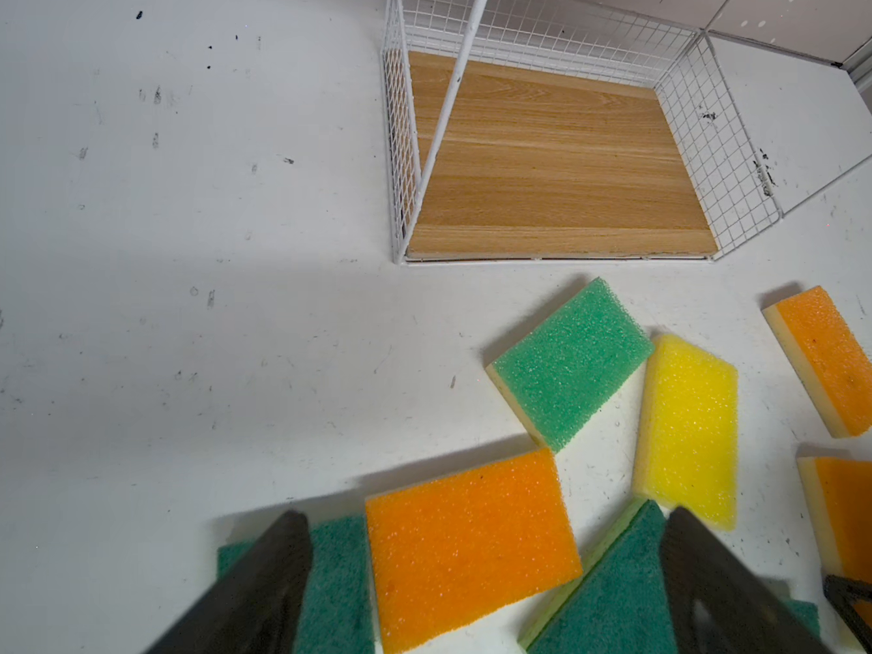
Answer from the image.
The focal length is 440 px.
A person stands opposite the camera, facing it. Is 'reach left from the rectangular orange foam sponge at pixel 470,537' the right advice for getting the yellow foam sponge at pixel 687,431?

yes

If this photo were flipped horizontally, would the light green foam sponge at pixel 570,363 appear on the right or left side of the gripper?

left

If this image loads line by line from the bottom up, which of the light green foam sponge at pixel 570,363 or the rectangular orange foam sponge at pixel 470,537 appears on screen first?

the rectangular orange foam sponge

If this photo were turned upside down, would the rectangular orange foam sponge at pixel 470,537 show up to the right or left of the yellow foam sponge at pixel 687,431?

right

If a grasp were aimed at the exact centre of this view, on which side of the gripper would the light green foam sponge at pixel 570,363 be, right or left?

right

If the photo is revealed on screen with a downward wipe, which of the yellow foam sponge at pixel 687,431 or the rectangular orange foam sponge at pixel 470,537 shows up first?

the yellow foam sponge

